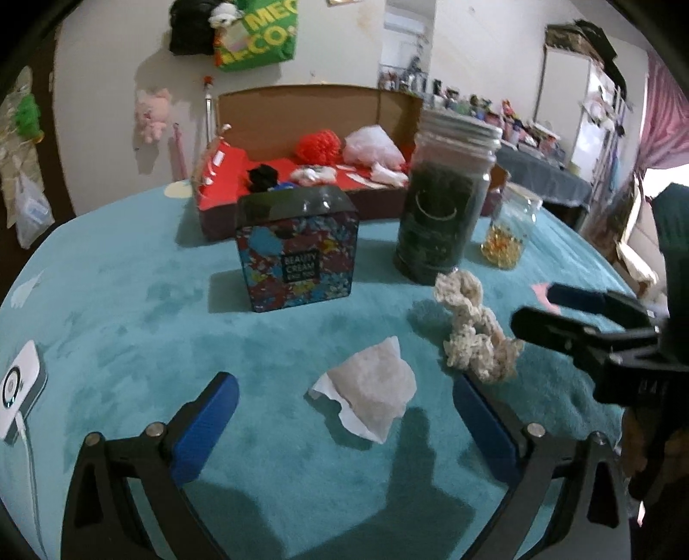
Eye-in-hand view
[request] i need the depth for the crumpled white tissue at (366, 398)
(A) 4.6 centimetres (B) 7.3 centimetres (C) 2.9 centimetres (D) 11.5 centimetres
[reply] D
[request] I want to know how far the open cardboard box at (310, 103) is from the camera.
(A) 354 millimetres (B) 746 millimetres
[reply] A
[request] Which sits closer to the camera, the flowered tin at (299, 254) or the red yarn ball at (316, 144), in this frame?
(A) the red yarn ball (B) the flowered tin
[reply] B
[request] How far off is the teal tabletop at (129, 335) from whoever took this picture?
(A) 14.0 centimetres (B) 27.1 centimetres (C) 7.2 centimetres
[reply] A
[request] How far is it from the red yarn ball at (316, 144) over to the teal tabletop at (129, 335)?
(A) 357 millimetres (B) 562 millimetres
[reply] A
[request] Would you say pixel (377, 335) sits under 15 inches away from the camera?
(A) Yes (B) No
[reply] A
